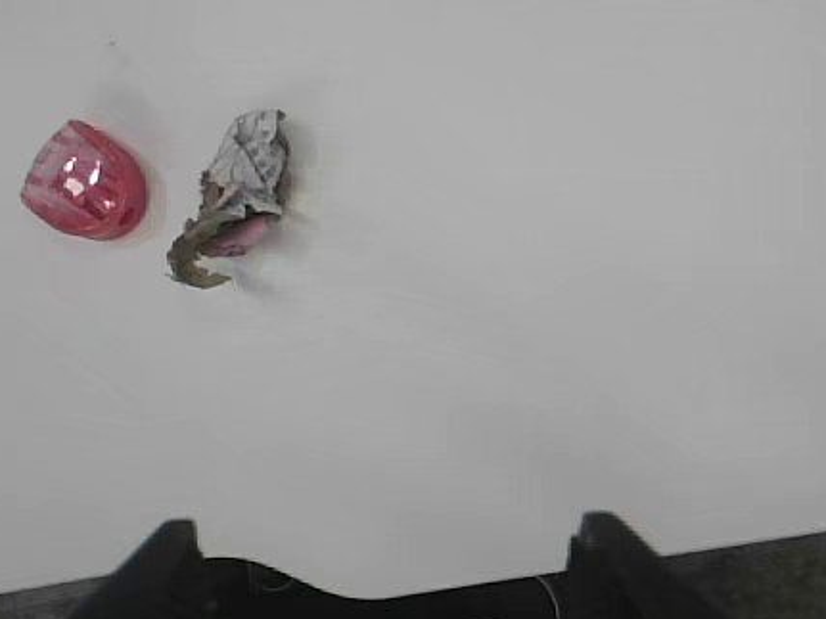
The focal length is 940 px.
Q1. How far is the pink sharpener beyond where the jaws currently end, along the gripper axis?
[A] 0.232 m
[B] 0.158 m
A1. A

Q2. Operator check: the pink sharpener left or right of TCP?
[A] left
[B] right
A2. A

